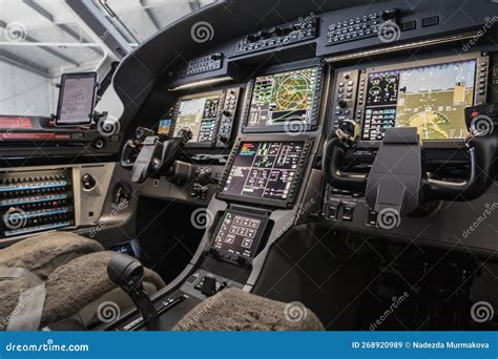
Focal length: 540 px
How far into the scene is the avionics bezel located at column 423, row 64, counting from the camera in meters? Digits only.

1.23

